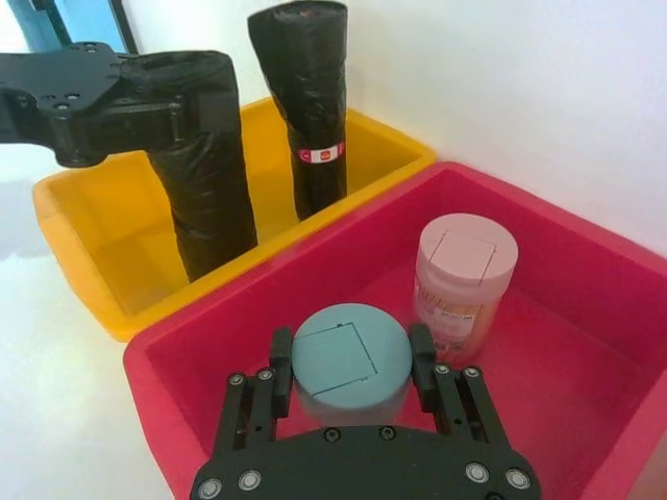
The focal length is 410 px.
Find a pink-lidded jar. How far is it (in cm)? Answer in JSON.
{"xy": [469, 254], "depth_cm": 20.2}
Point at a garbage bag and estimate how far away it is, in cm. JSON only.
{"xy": [200, 171], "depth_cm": 21.7}
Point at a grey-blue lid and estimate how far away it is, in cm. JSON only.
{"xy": [350, 349], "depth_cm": 15.4}
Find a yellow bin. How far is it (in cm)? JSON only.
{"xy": [102, 216], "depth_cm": 32.3}
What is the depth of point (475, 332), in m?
0.22
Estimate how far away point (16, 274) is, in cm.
31.8
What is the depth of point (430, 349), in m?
0.15
